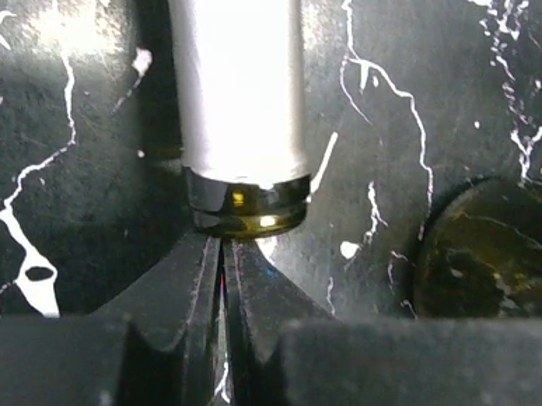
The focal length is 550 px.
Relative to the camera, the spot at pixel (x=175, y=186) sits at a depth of 160 millimeters.
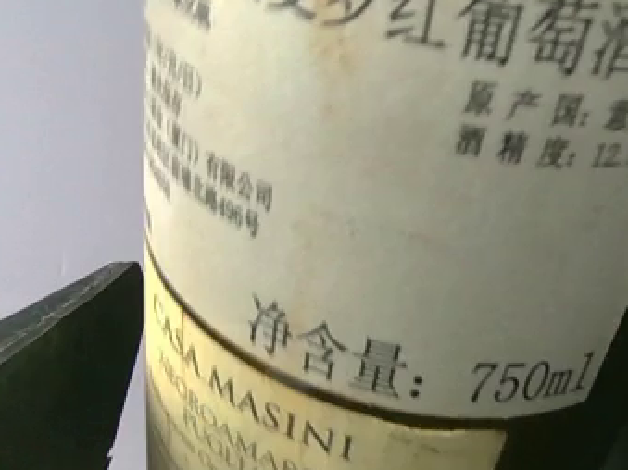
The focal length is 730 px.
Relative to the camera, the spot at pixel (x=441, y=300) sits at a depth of 70 millimeters.
